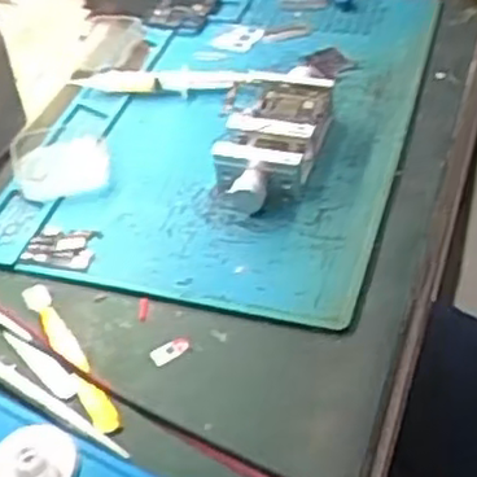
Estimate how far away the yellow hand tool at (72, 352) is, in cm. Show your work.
Opposite edges: (30, 287), (114, 432)
Real size parallel to the image plane ~ 9.3 cm
Size in pixels = sqrt((114 - 30)**2 + (432 - 287)**2) = 168 px
Focal length ~ 860 px
Distance = focal length * real size / size in pixels = 860 * 9.3 / 168 = 47.6 cm
